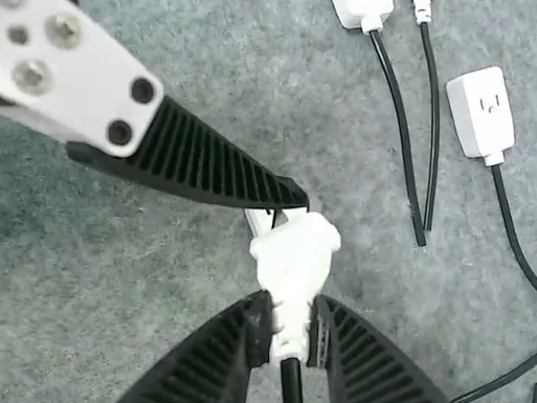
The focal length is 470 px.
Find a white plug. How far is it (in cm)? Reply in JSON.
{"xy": [477, 95], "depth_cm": 28.1}
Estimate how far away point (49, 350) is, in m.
0.225
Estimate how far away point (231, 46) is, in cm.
26.0
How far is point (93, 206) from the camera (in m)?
0.234
